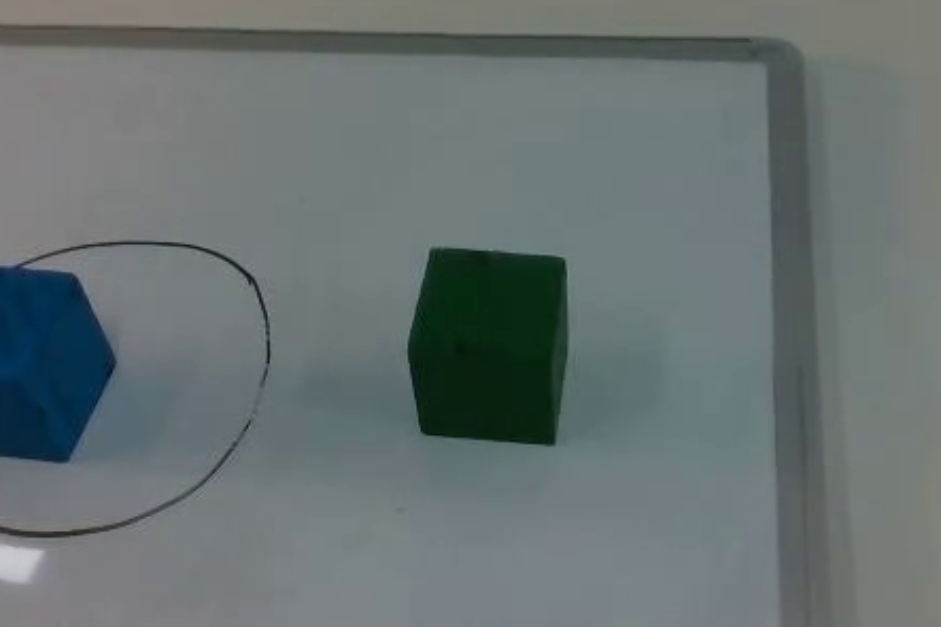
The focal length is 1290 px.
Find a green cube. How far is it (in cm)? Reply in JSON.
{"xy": [487, 345], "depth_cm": 43.2}
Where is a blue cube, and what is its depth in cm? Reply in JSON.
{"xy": [5, 362], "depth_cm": 43.9}
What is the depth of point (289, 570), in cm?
44.2
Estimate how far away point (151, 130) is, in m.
0.598
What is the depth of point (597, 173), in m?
0.564
